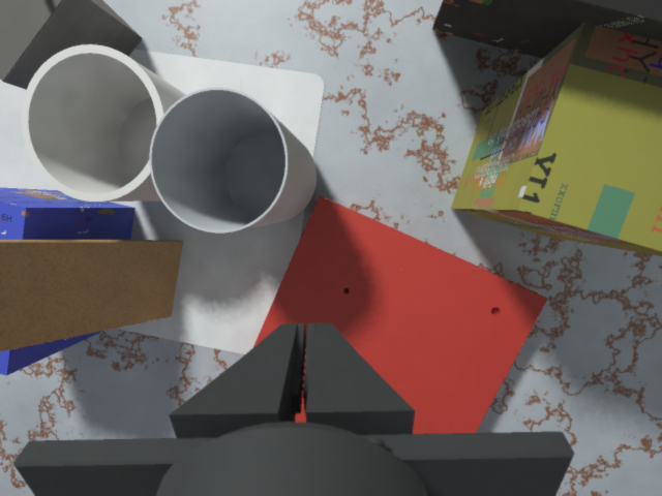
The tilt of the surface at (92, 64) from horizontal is 89 degrees.
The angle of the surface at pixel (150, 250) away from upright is 22 degrees.
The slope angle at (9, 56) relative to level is 0 degrees.
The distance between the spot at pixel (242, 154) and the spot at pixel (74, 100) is 4 inches.
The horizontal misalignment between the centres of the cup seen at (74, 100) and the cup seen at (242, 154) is 3 inches.
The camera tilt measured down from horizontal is 82 degrees.
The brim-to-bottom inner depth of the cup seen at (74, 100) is 3 inches.
